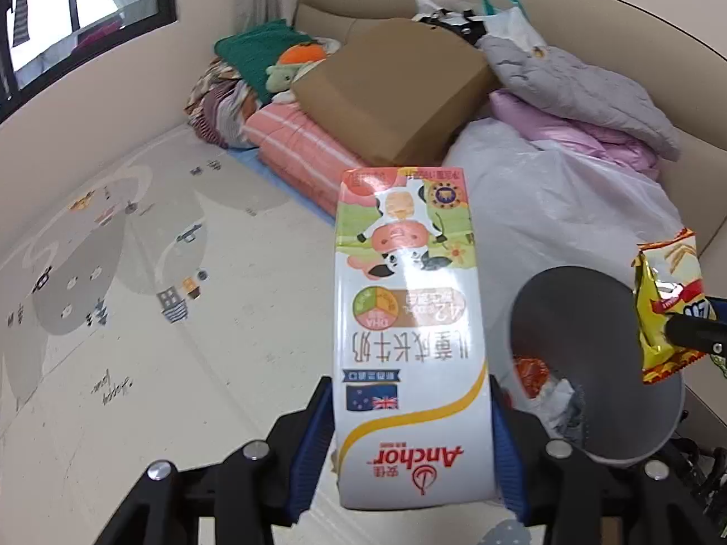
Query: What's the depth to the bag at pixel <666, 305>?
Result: 15.2 cm
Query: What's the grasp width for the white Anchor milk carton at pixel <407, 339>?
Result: 4.6 cm
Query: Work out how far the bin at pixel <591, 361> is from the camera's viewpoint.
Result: 44.4 cm
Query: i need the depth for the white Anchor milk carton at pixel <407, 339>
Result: 10.2 cm
